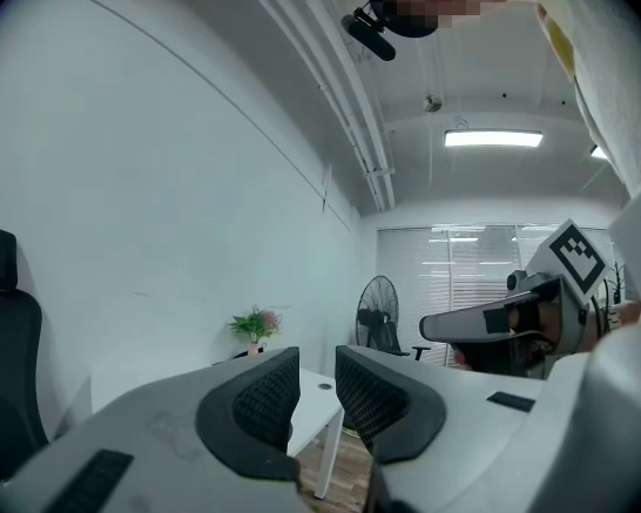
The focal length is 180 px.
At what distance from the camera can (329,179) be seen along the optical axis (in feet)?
6.546

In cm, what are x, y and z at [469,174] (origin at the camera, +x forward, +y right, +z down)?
(248.4, 262.8, -146.0)

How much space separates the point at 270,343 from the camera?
1.064 m

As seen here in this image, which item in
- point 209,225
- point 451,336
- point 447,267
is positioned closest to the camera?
point 451,336

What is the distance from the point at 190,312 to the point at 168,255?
262 millimetres

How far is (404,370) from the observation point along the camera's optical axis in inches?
2.75

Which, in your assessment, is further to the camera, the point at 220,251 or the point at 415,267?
the point at 415,267

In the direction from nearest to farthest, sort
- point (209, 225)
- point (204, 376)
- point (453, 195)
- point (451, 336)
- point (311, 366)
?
1. point (204, 376)
2. point (451, 336)
3. point (209, 225)
4. point (311, 366)
5. point (453, 195)

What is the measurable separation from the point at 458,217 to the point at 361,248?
66.41 inches

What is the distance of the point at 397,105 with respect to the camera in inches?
83.16

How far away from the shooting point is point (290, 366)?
94mm

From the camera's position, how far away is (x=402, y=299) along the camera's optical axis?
250.1 cm

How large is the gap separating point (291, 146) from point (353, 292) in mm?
2123

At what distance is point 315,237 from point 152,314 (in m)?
1.364

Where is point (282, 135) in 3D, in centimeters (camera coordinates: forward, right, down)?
(123.7, -29.3, -96.3)

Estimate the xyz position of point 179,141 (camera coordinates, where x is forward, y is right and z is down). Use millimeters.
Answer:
(574, -617, -517)

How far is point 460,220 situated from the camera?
239.7cm

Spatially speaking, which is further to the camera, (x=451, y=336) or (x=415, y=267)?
(x=415, y=267)

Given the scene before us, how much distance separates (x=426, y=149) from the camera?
2.580 metres

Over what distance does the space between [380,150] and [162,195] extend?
6.654ft

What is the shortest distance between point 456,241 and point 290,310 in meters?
2.630

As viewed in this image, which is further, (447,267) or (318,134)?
(447,267)

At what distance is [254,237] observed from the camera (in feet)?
3.262
